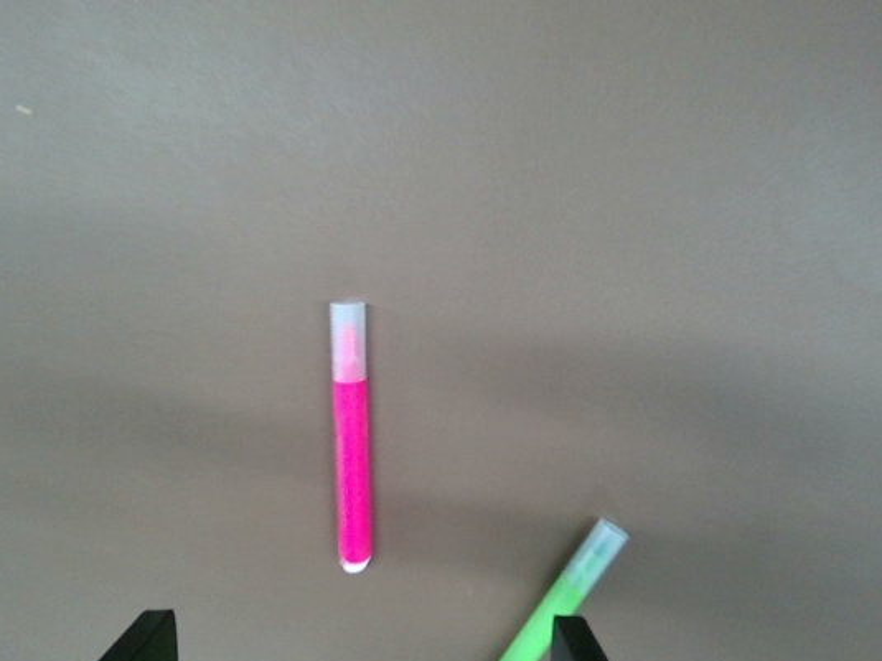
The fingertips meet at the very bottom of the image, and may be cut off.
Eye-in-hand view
In this image, how far are the gripper's fingertips from the light green pen at pixel (604,543) (centimetres)? A rough figure will do. Answer in a sentence. -> The gap is 17cm.
